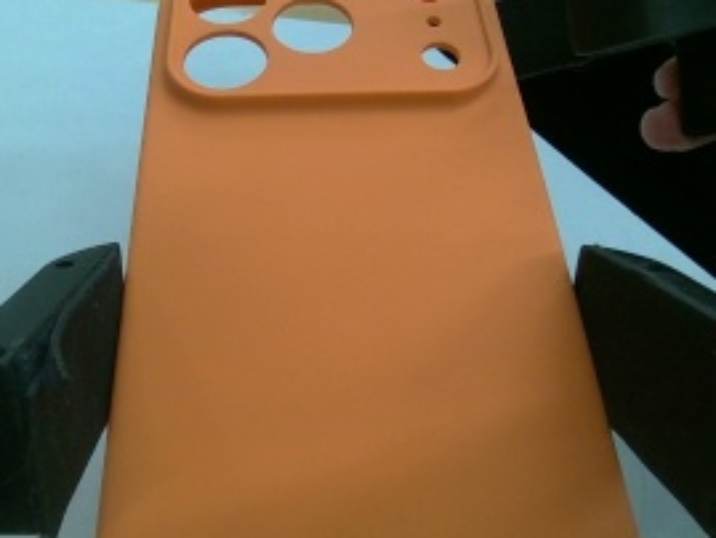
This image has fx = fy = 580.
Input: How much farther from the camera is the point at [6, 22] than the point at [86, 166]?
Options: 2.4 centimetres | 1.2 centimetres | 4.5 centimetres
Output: 4.5 centimetres
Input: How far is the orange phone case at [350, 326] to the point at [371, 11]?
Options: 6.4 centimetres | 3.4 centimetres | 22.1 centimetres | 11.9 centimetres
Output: 6.4 centimetres
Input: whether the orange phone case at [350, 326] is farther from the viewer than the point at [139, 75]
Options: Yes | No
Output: No
